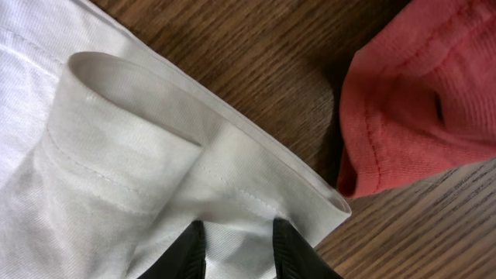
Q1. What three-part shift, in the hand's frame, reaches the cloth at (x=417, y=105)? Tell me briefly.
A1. 0.053 m right, 0.048 m up and 0.003 m forward.

